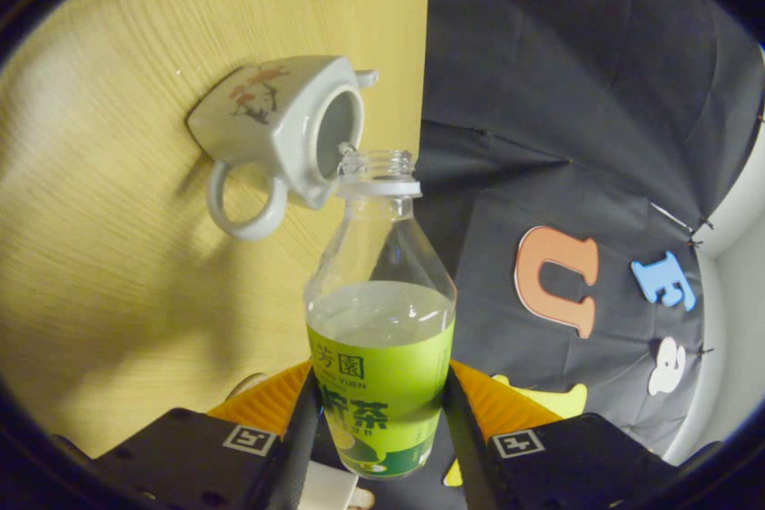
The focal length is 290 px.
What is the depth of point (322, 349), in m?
0.101
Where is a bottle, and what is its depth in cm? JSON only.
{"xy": [379, 289], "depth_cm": 9.9}
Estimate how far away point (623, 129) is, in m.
0.641
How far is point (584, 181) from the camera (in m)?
0.840
